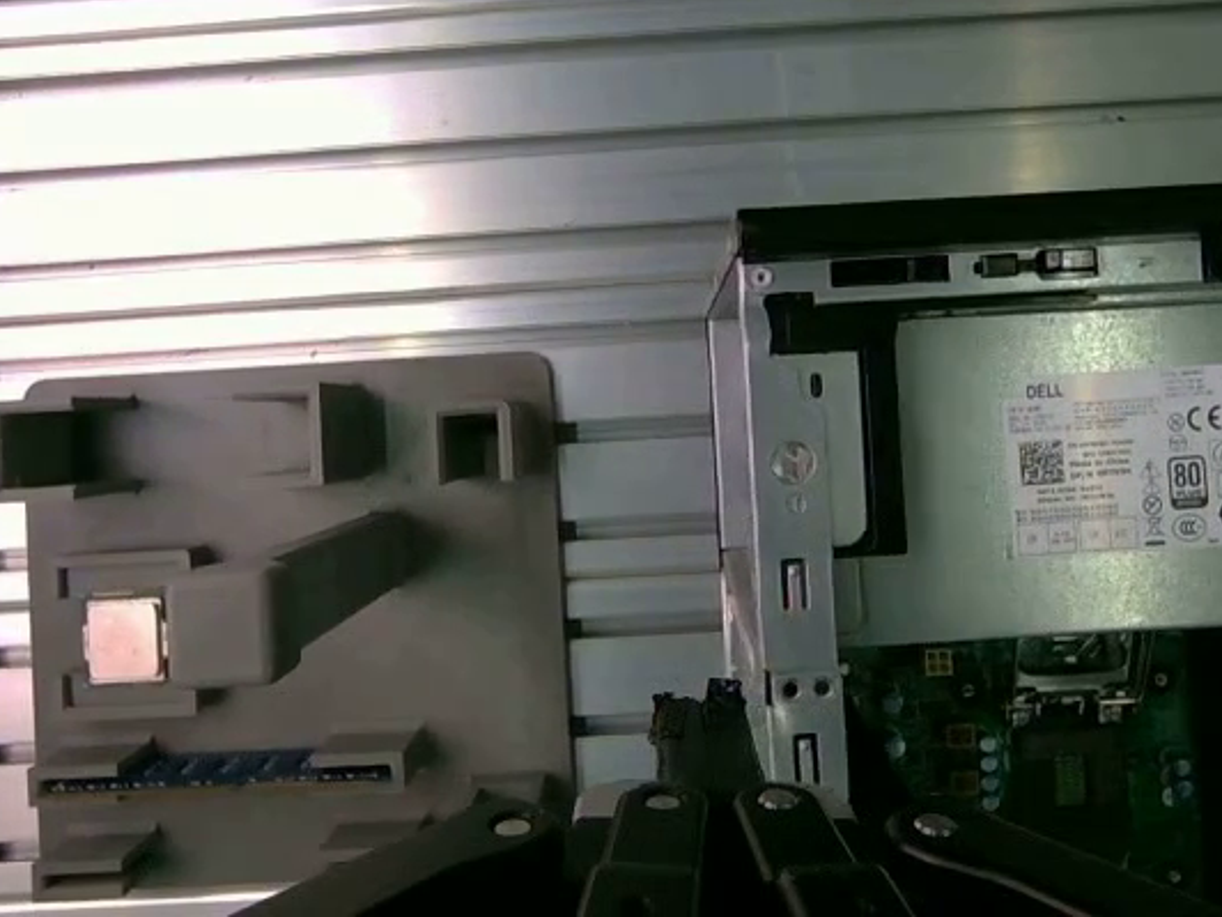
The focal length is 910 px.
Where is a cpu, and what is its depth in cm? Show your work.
Position in the image: (127, 637)
Endpoints: (124, 598), (124, 683)
Apparent size = 683 − 598 = 85 px
Physical size ≈ 3.3 cm
Distance from the camera = focal length × physical size ÷ apparent size = 910 × 3.3 ÷ 85 = 35.3 cm
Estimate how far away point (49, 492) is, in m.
0.33
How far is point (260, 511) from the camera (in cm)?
36.8
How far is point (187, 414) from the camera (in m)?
0.37
